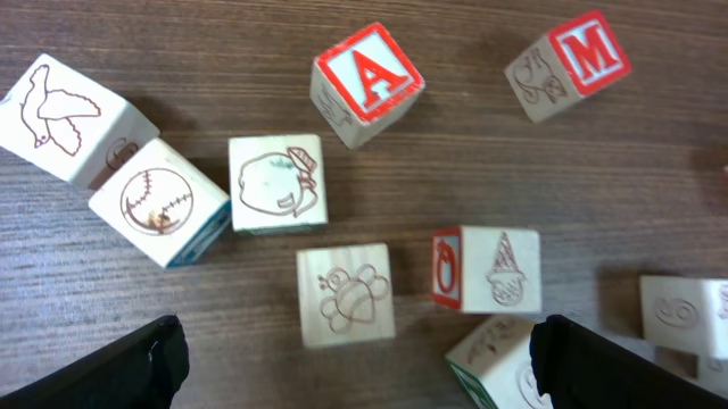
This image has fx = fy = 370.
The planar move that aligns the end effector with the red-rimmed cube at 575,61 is 8.5 centimeters to the right and 5.9 centimeters up.
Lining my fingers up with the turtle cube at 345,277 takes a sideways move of 0.5 centimeters to the left.
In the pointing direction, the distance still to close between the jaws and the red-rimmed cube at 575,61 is 8.7 centimeters.
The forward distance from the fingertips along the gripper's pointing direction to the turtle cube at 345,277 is 2.6 centimeters.
